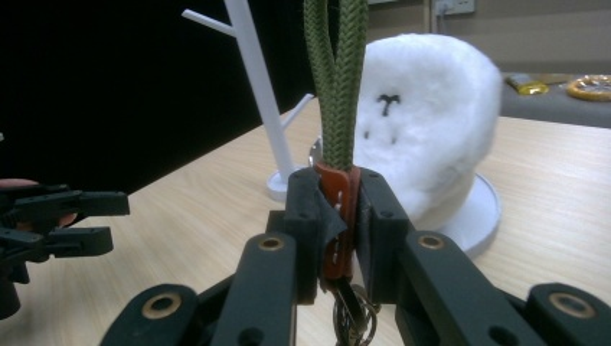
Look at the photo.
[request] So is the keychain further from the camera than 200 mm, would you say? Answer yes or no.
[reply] No
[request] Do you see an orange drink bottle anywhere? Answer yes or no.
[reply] No
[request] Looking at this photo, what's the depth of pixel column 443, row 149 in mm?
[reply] 180 mm
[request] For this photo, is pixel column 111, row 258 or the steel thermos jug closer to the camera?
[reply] Not found
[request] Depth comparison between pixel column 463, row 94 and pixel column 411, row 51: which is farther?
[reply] Pixel column 411, row 51
